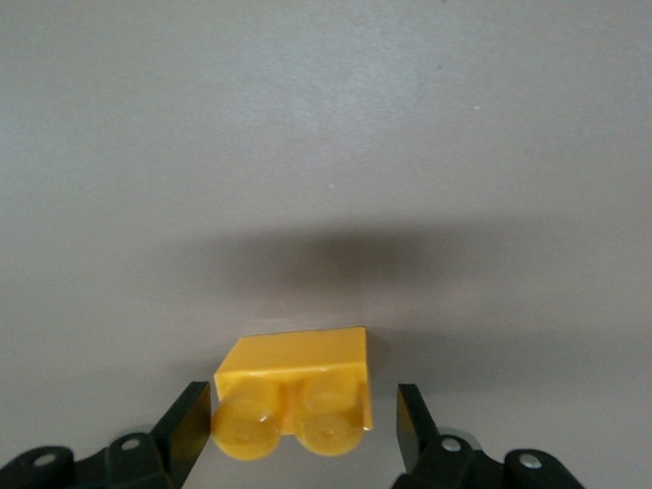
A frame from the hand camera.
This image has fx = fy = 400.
camera depth of the surface at (141, 122) ... 7 inches
depth at the surface at (449, 142) ... 7 inches
the surface at (227, 153) distance to camera ... 7 inches
the surface at (420, 155) depth from viewpoint ... 7 inches
true distance the surface at (46, 269) to the surface at (449, 142) ... 8 inches
